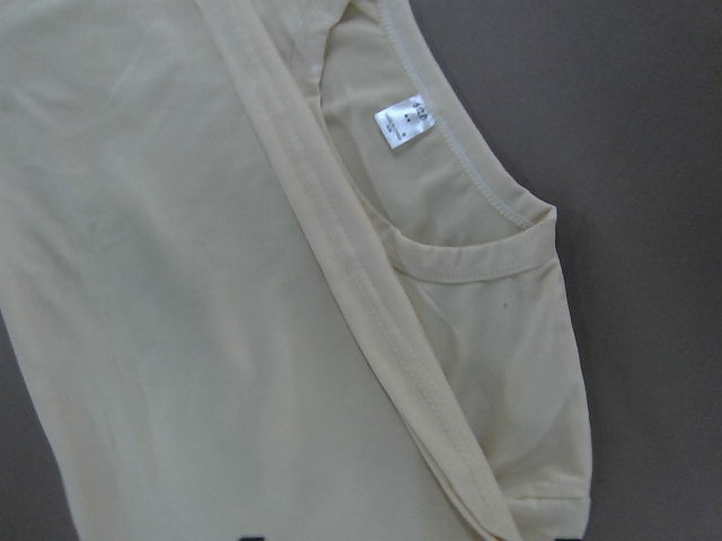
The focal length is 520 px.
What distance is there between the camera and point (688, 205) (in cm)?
23.9

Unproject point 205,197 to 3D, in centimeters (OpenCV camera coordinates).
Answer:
(-8.8, -4.0, 29.2)

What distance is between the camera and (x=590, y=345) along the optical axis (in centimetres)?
24.8

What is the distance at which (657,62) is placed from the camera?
0.797 ft

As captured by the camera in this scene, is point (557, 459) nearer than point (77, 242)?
Yes

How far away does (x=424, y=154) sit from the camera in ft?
0.891

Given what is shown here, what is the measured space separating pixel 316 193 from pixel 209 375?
0.118 m

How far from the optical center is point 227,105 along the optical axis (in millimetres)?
290

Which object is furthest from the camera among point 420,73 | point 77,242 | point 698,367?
point 77,242

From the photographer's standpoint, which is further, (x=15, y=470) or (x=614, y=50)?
(x=15, y=470)

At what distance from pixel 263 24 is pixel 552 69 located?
156 mm

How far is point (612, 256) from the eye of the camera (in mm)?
248

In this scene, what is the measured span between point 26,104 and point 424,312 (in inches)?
11.44

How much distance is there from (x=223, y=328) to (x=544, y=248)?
173 millimetres

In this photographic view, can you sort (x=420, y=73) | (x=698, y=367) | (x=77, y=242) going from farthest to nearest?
1. (x=77, y=242)
2. (x=420, y=73)
3. (x=698, y=367)

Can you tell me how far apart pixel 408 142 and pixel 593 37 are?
3.97 inches

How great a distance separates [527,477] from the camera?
0.246 metres

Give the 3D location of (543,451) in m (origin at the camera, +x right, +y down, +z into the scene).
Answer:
(0.085, 0.086, 0.245)

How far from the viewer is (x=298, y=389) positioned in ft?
0.901

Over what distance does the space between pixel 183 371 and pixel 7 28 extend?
258 mm

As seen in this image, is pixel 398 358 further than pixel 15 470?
No

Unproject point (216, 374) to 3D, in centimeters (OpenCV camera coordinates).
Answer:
(-8.1, 5.9, 29.0)

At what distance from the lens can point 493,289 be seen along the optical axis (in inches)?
10.09
